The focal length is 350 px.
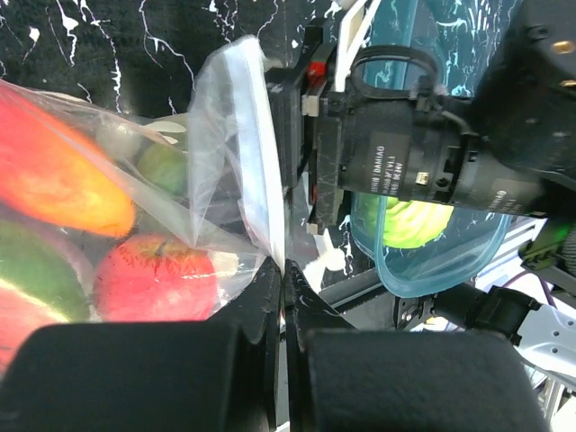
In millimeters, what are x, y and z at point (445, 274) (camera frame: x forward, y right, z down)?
(419, 188, 66)

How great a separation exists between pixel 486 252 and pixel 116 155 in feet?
1.431

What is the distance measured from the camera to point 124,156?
24.1cm

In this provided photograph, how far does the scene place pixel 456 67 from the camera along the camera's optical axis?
432 millimetres

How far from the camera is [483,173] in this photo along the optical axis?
16.1cm

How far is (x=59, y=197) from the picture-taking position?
0.215 m

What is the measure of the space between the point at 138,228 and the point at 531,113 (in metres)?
0.231

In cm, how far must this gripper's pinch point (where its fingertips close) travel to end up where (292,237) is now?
21.2

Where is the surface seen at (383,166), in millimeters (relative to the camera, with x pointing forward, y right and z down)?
(173, 47, -26)

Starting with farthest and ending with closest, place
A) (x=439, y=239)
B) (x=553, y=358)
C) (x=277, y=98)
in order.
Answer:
1. (x=439, y=239)
2. (x=553, y=358)
3. (x=277, y=98)

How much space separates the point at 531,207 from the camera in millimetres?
166

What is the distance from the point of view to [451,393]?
31 millimetres

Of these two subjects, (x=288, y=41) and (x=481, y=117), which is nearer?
(x=481, y=117)

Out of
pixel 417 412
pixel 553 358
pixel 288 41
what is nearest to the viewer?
pixel 417 412

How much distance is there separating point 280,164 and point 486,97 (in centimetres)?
9.2

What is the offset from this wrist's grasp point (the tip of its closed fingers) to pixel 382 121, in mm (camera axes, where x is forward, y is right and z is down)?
(19, 47, -67)

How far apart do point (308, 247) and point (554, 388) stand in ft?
4.060

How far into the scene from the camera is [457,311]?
0.494 m

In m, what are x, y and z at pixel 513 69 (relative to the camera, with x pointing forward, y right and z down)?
(0.128, 0.082, -0.055)

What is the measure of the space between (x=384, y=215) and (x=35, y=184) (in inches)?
10.36

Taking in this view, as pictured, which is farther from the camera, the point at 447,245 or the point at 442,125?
the point at 447,245

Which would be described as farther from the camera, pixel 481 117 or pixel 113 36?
pixel 113 36

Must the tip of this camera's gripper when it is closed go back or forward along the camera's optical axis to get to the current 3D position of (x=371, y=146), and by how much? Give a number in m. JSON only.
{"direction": "forward", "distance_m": 0.021}

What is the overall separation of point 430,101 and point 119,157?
0.651 ft

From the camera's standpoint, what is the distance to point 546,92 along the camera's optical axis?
0.116 m

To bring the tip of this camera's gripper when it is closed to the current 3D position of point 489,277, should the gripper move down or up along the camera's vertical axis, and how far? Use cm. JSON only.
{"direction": "down", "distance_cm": 8.8}

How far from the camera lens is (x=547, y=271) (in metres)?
0.164
